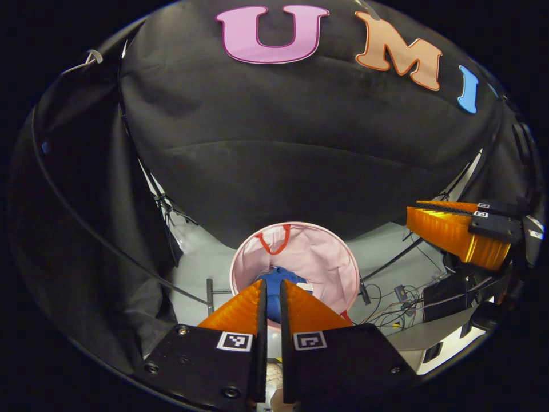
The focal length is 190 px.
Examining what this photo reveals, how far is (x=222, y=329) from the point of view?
78 millimetres

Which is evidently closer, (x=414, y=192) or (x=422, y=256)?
(x=414, y=192)

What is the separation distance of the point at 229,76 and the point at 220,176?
34.5 centimetres

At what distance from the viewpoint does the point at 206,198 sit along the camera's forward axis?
2.090 feet

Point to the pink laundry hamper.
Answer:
(330,257)

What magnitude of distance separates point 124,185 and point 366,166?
2.848 feet

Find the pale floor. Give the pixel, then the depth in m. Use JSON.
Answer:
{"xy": [193, 274], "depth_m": 0.908}

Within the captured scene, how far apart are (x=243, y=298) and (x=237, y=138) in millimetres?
462

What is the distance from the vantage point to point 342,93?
352 mm

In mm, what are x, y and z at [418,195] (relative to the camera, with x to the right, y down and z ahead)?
(471, -39, 463)

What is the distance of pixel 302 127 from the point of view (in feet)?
1.42

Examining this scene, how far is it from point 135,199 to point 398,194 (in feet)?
3.31

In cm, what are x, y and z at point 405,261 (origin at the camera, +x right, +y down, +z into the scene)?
(69.9, 32.9, 74.9)

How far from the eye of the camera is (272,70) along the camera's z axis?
1.030 ft

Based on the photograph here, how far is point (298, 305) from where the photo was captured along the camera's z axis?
0.11 m

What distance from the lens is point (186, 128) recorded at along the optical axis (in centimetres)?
44.3

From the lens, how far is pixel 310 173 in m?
0.53

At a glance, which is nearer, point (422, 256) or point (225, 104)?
point (225, 104)

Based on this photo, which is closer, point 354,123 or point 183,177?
point 354,123

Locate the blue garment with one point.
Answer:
[273,280]
